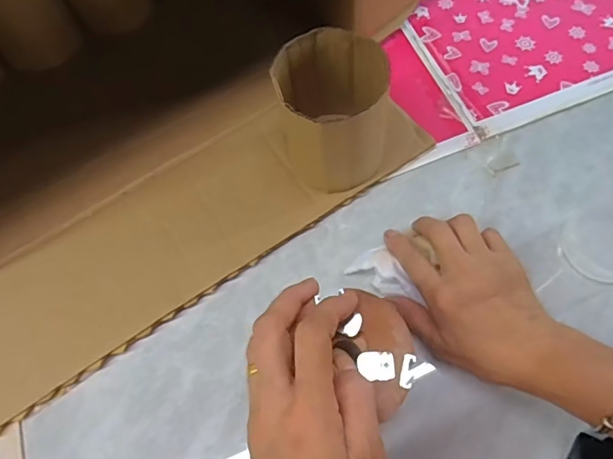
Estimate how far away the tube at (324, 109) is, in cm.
39.6
